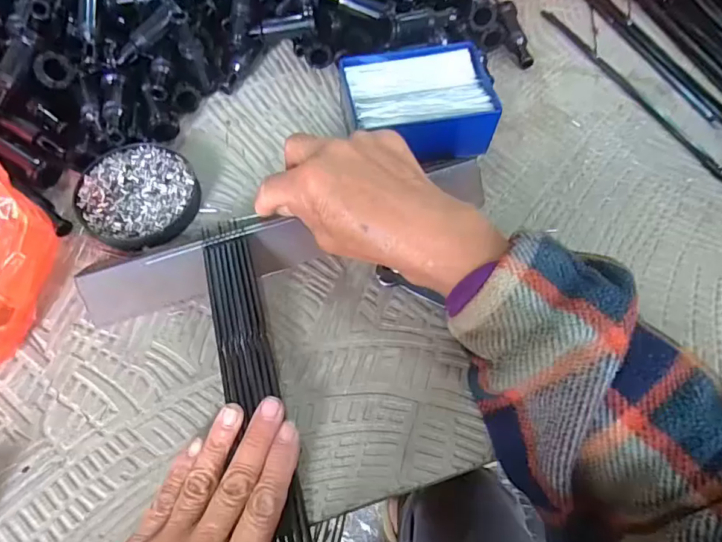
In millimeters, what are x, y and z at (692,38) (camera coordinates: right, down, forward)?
(316, -222, 450)

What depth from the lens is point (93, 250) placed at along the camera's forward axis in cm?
33.6

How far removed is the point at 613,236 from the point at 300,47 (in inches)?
12.01

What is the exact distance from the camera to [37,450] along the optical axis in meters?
0.273

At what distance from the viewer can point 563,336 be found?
22.3 centimetres

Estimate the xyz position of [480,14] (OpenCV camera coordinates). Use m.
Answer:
(0.103, -0.220, 0.405)

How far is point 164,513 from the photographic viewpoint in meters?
0.246

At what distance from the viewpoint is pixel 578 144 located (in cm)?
39.0

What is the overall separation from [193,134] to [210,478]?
10.46 inches

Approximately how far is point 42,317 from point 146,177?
119mm

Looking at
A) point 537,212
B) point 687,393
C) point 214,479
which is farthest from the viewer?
point 537,212

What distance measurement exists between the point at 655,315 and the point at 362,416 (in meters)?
0.210

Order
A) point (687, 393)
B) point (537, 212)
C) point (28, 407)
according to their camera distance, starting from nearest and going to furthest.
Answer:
1. point (687, 393)
2. point (28, 407)
3. point (537, 212)

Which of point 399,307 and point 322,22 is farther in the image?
point 322,22

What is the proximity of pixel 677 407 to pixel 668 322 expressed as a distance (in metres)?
0.117

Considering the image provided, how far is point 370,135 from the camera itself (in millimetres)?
270

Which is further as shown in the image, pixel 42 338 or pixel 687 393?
pixel 42 338

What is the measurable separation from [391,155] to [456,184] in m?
0.090

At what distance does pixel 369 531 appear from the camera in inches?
37.45

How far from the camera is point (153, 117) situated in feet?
1.195

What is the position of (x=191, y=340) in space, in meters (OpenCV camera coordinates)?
(-0.109, 0.044, 0.304)

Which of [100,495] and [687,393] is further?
[100,495]

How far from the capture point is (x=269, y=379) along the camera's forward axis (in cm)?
28.2
